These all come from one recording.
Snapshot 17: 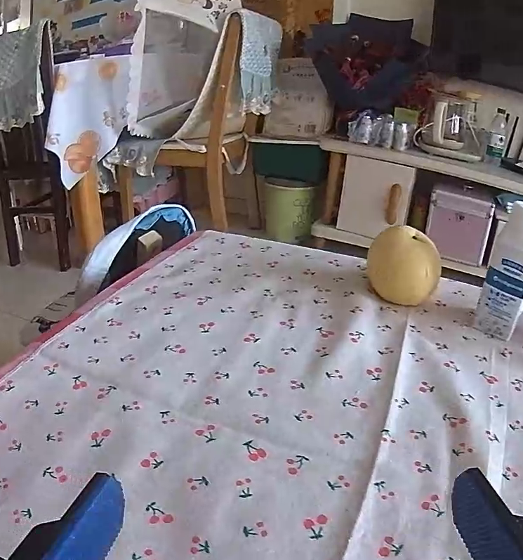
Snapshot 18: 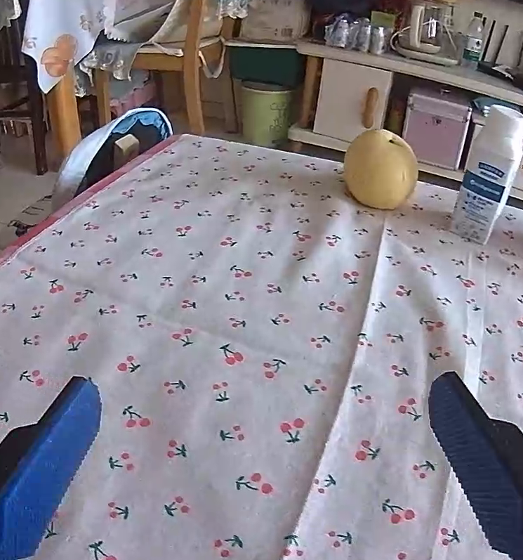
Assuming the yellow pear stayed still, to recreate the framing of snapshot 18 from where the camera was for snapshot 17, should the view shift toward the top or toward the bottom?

toward the bottom

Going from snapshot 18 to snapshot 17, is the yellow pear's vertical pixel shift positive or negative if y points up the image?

negative

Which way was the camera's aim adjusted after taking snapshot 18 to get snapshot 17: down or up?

up

